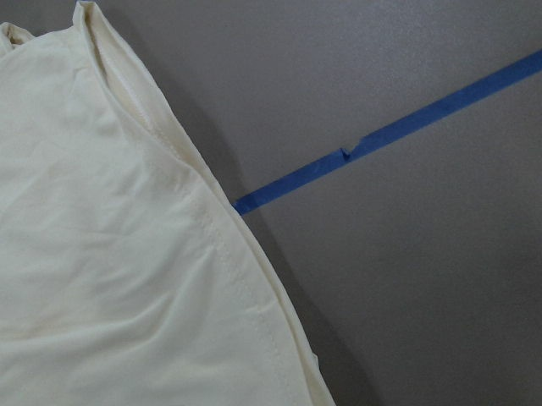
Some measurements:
From where the picture was taken, the spot at pixel (302, 309) is about 8.2 inches away.
From the spot at pixel (302, 309) to the spot at pixel (46, 129) it is 8.7 inches.
The spot at pixel (336, 342) is at a depth of 7.9 inches.
The estimated depth of the spot at pixel (188, 197) from the camera is 9.3 inches.
The spot at pixel (46, 129) is at a depth of 11.0 inches.
